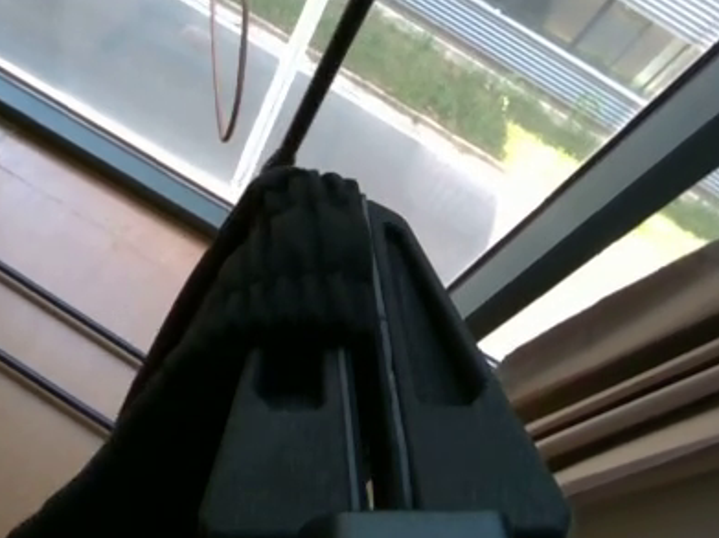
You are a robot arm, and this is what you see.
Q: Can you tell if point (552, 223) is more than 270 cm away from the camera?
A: no
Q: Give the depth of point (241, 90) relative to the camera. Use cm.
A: Maybe 134.4 cm.
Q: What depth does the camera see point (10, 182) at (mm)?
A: About 1306 mm from the camera.
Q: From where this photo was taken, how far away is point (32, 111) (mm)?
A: 1466 mm.
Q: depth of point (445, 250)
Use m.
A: Somewhere near 1.556 m.
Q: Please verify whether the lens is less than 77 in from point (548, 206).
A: yes
